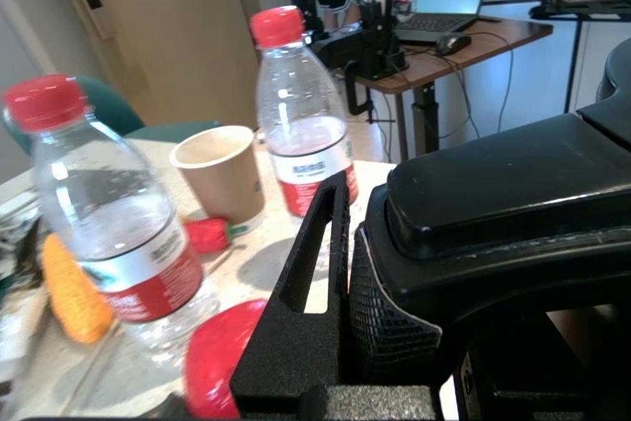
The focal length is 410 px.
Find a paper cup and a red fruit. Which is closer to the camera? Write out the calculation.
Paper cup: at (195, 156), depth ≈ 40.4 cm
Red fruit: at (220, 337), depth ≈ 23.2 cm
Comparison: 23.2 < 40.4
Answer: red fruit
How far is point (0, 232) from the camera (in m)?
0.445
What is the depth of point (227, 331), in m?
0.234
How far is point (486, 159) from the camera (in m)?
0.078
